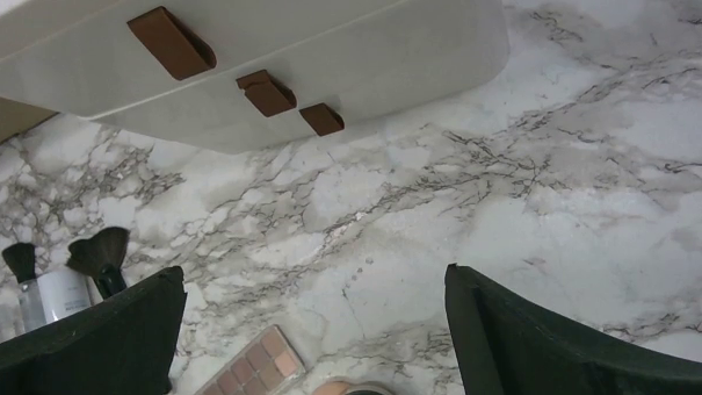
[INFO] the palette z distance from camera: 0.409 m
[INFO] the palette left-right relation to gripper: left
